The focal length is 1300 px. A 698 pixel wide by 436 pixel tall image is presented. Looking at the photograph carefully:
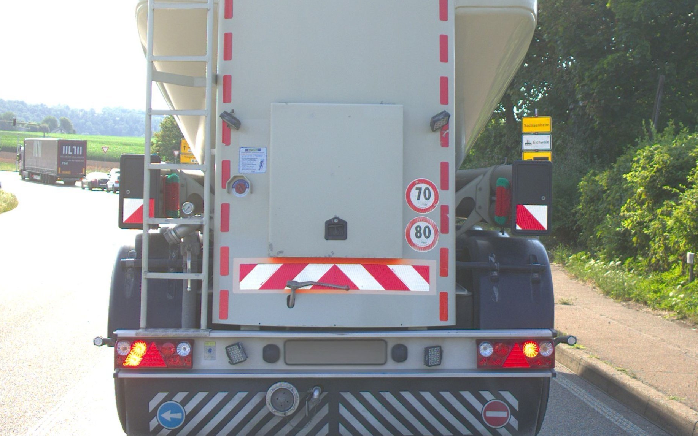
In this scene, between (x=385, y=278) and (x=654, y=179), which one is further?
(x=654, y=179)

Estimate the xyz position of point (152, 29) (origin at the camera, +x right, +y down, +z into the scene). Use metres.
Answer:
(-1.16, -1.11, 7.70)

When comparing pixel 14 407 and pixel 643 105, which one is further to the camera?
pixel 643 105

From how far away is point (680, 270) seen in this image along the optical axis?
1855 cm

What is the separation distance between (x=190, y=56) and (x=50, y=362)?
4462mm

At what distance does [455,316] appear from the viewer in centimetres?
714

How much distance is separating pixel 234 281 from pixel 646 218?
14.0 m

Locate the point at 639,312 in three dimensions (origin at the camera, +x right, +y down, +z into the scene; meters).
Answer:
(3.49, 1.13, 15.67)

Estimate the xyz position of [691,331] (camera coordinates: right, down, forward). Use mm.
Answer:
(3534, 1165, 13485)

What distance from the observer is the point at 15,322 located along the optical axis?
14.3m

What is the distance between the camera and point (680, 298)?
1532cm

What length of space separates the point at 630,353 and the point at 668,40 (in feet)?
58.8

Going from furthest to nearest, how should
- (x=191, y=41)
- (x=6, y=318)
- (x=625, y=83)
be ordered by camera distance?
(x=625, y=83), (x=6, y=318), (x=191, y=41)

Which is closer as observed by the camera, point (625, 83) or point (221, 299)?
point (221, 299)

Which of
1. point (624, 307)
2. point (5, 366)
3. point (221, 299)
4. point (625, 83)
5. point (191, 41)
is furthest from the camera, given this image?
point (625, 83)

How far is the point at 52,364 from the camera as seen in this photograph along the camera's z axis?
11.1 metres

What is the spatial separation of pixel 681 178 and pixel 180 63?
12.9 metres

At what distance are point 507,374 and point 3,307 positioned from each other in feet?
33.8

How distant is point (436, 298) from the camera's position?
713cm

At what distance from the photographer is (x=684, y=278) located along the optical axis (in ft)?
56.6

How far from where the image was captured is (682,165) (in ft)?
63.4

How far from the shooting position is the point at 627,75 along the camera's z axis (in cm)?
2718

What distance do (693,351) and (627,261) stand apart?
886 centimetres
